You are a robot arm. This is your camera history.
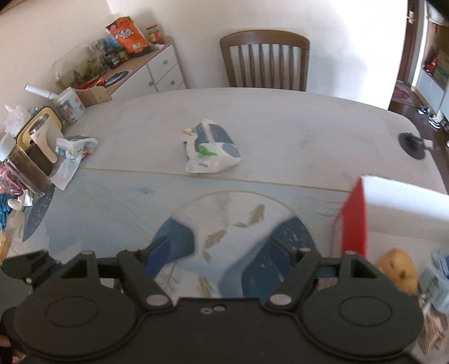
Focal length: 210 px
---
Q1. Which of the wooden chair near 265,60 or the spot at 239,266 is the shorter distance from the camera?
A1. the spot at 239,266

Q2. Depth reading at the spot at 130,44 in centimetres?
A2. 80.2 cm

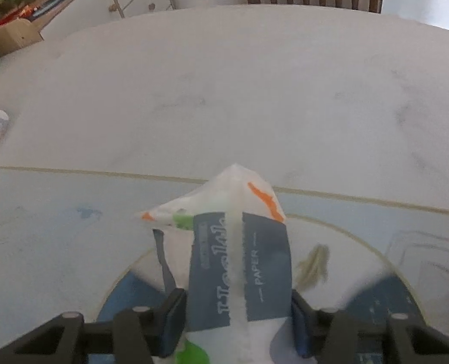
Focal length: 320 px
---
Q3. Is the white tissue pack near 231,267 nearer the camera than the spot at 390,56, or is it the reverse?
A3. the white tissue pack near 231,267

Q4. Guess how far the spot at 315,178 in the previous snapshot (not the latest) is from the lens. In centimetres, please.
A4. 31.5 cm

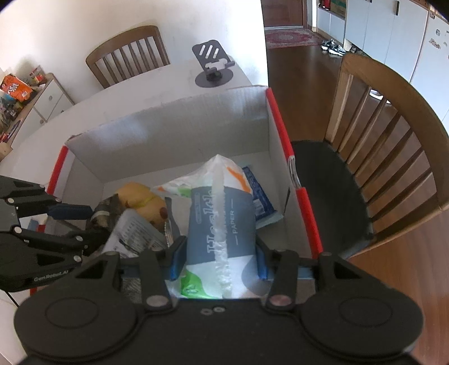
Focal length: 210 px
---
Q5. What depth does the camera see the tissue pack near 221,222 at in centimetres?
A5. 11.0 cm

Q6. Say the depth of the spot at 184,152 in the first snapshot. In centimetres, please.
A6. 40.0 cm

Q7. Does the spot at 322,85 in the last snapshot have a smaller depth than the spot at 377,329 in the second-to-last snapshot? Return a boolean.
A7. false

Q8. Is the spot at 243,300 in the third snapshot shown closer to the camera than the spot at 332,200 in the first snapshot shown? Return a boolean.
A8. true

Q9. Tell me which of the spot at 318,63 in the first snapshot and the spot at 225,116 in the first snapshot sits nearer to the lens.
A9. the spot at 225,116 in the first snapshot

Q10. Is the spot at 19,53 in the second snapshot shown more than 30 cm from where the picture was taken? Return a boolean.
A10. true

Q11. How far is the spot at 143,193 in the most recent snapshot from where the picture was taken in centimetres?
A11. 23.8 cm

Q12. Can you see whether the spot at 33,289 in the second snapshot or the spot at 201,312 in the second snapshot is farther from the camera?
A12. the spot at 33,289 in the second snapshot

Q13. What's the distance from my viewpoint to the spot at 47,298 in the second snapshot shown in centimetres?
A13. 23.2 cm

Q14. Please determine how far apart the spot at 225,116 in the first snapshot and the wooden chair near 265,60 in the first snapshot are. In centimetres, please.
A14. 76.8 cm

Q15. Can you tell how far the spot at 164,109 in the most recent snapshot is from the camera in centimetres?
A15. 21.2 cm

